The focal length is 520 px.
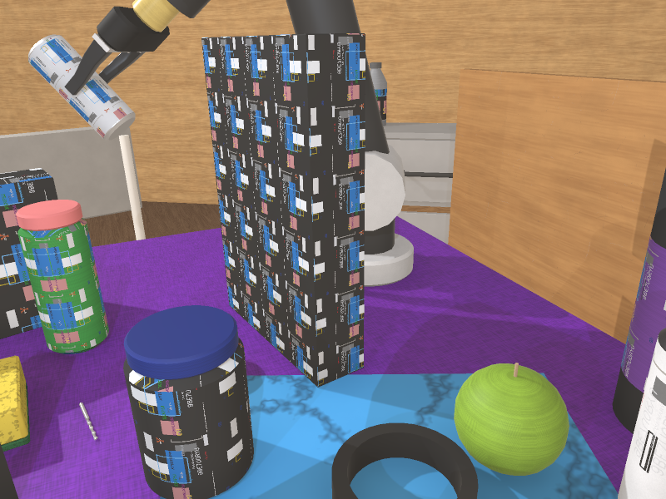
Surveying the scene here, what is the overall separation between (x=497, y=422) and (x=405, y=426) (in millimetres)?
73

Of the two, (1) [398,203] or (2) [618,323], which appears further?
(2) [618,323]

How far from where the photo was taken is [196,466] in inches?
13.42

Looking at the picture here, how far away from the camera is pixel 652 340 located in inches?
15.12

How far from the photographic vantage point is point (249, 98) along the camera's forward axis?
45.5 centimetres

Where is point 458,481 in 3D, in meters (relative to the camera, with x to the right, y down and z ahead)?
(0.085, 0.158, 0.354)

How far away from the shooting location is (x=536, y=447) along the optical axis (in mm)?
340

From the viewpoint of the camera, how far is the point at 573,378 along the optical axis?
481mm

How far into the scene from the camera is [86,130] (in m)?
1.457

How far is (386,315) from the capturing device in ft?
1.958

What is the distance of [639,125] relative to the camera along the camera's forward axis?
2.205 ft

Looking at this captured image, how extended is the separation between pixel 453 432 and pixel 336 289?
150 millimetres

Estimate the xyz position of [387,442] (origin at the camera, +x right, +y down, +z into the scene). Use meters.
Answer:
(0.041, 0.143, 0.386)

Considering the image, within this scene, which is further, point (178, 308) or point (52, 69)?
point (52, 69)

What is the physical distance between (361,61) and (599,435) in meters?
0.347

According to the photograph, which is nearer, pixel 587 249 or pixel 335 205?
pixel 335 205

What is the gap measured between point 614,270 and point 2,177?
0.785 m
